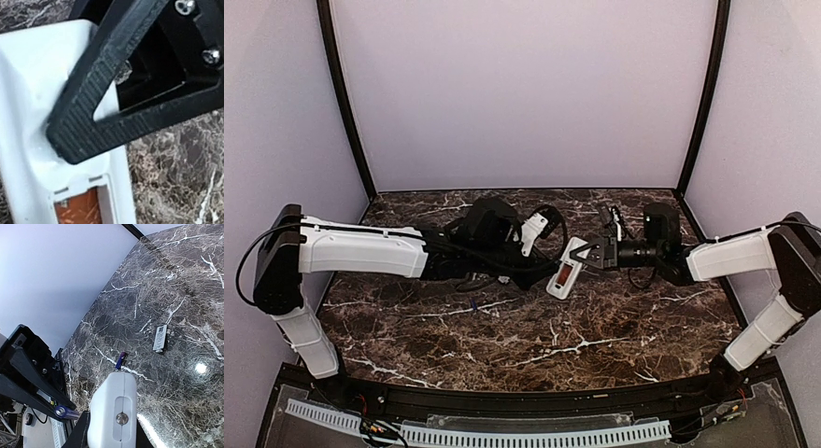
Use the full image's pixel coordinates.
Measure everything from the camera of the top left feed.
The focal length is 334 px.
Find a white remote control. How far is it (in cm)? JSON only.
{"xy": [27, 96], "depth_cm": 10.5}
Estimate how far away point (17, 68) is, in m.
0.104
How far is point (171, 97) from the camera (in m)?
0.116
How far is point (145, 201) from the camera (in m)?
0.274
